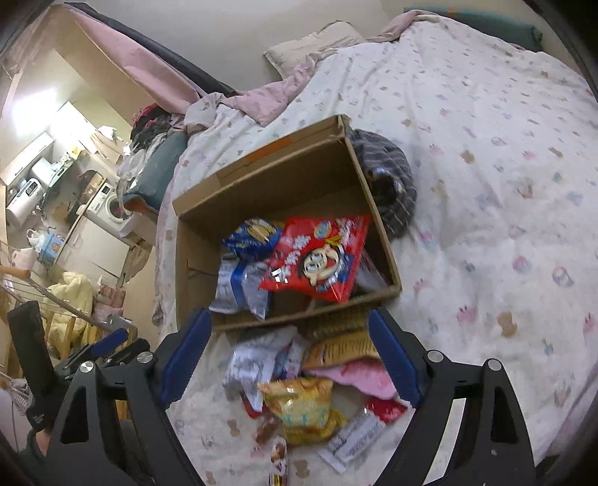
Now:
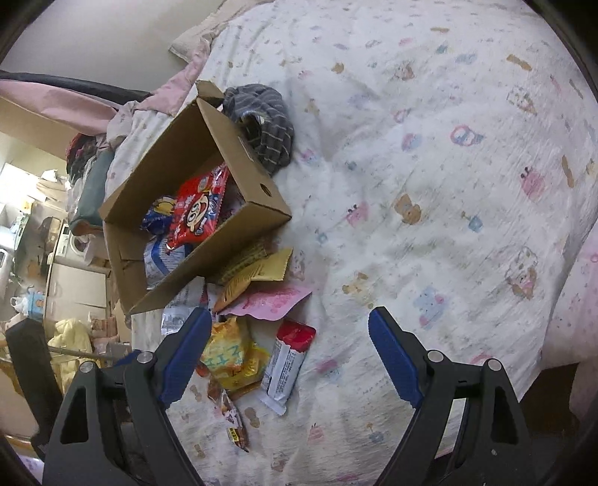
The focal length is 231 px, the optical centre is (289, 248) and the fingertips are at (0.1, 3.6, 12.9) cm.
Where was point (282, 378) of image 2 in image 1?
[359, 444]
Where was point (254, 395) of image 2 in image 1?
[314, 450]
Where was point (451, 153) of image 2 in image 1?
[549, 289]
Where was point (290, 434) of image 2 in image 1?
out of view
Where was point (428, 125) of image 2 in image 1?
[538, 255]
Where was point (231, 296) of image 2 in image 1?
[331, 360]
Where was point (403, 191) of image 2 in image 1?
[508, 308]
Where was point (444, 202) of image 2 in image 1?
[534, 327]
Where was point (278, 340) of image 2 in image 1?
[367, 409]
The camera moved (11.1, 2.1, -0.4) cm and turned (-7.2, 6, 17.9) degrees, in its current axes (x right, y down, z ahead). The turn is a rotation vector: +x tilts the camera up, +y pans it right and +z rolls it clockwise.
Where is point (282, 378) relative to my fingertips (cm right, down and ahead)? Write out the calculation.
In image 1: (359, 444)
Lens distortion: too large to triangulate
Estimated depth ≈ 19.7 cm
Right of the camera ≈ -0.7 cm
Down from the camera ≈ 12.5 cm
From the fingertips = (right, down, depth) - fingertips = (-0.7, 12.5, 19.7) - (0.1, 3.6, 12.9) = (-0.8, 8.9, 6.8) cm
Would the fingertips close on that exact spot? no
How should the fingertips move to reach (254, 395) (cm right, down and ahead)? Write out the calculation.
In image 1: (314, 450)
Lens distortion: too large to triangulate
Estimated depth ≈ 22.0 cm
Right of the camera ≈ -3.9 cm
Down from the camera ≈ 16.5 cm
From the fingertips = (right, down, depth) - fingertips = (-3.9, 16.5, 22.0) - (0.1, 3.6, 12.9) = (-4.0, 12.9, 9.1) cm
Would the fingertips close on that exact spot? no
